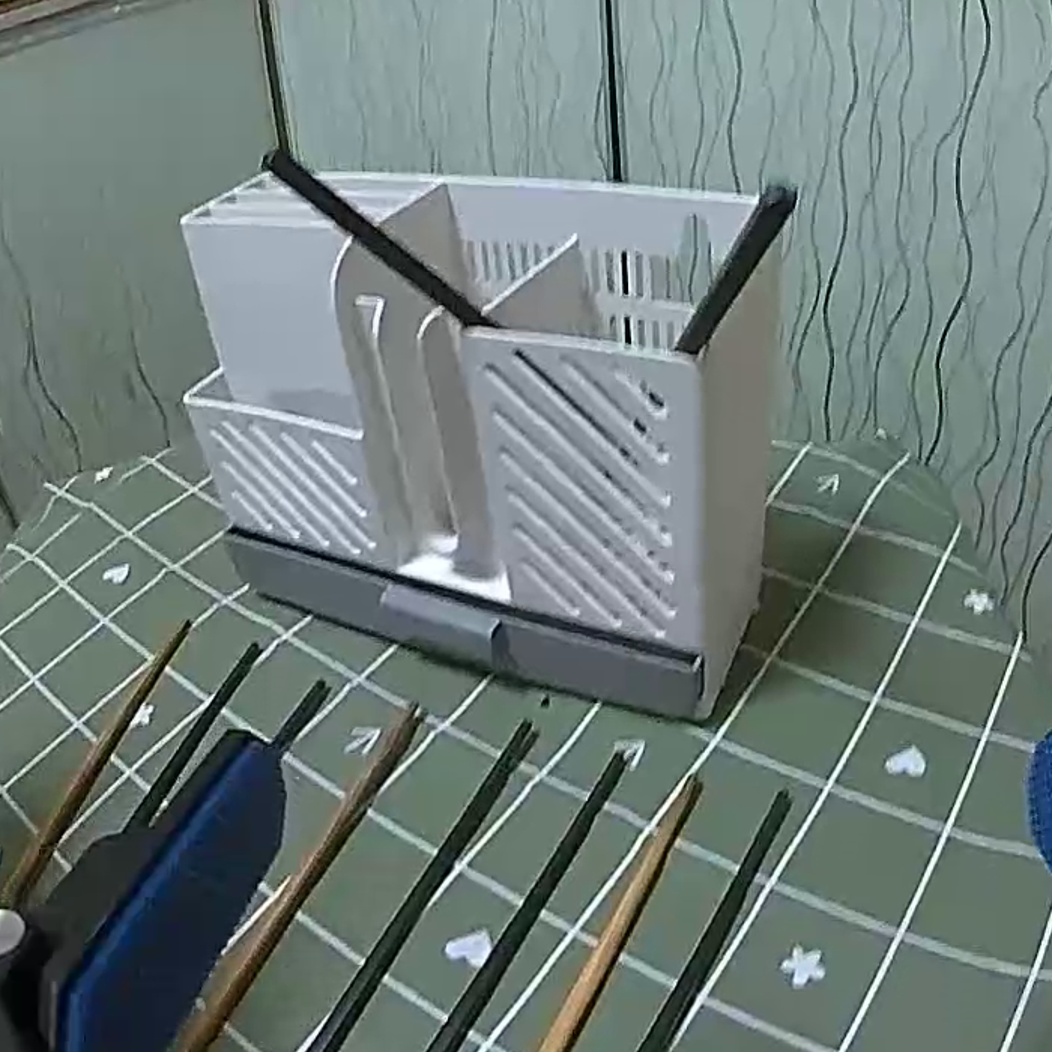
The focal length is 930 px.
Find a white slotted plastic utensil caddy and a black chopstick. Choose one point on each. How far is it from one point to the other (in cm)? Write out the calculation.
White slotted plastic utensil caddy: at (538, 493), depth ≈ 31.8 cm
Black chopstick: at (472, 1001), depth ≈ 25.9 cm
Gap across the image ≈ 16.3 cm
Depth gap = 31.8 - 25.9 = 5.9 cm
Total distance = sqrt(gap across the image^2 + depth gap^2) = sqrt(16.3^2 + 5.9^2) = 17.3 cm
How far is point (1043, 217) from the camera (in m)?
0.567
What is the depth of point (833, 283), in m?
0.687
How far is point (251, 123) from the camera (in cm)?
89.3
